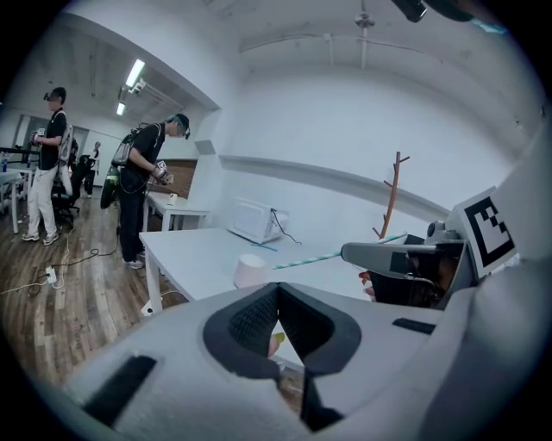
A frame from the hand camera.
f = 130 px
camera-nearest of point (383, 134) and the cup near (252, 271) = The cup near (252, 271)
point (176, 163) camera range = 7.5 ft
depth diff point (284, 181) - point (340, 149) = 1.1 ft
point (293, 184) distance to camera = 4.4 ft
